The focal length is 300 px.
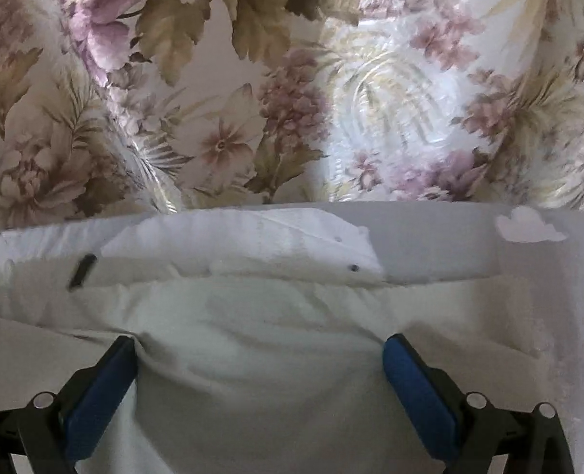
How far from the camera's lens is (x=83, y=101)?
0.739 ft

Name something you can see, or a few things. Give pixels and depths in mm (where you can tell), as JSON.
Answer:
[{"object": "small black tag", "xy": [81, 270]}, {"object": "grey-white table cover", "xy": [475, 246], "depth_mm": 163}]

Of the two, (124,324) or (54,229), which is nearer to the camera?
(124,324)

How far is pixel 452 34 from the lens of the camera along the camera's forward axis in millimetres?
147

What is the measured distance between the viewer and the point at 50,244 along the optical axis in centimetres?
17.6

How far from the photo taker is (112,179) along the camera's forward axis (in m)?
0.326

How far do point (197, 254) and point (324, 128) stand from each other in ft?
0.648

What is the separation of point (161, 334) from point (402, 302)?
0.112 m

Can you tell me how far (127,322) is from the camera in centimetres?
12.1

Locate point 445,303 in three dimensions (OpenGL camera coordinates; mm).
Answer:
(78, -32, -132)

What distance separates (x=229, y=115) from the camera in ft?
0.754

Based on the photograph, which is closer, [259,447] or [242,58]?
[259,447]

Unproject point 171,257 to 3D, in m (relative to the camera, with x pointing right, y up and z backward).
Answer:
(-0.071, -0.012, -0.165)

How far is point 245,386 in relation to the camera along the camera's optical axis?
0.107 m

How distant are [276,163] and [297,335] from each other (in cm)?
22.8

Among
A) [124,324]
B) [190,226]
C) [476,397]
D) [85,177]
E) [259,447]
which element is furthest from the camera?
[85,177]

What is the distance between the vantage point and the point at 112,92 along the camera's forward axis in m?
0.167
